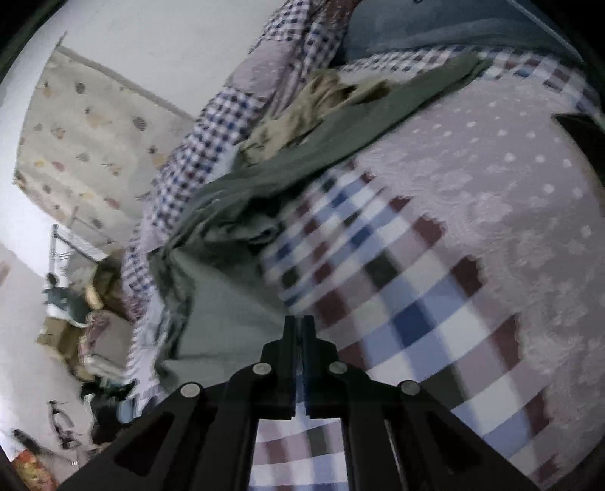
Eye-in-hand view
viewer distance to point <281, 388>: 6.9 cm.
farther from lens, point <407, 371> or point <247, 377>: Point <407, 371>.
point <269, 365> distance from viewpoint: 7.6 cm.
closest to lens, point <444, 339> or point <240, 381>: Point <240, 381>.
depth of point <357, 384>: 6.6 cm.
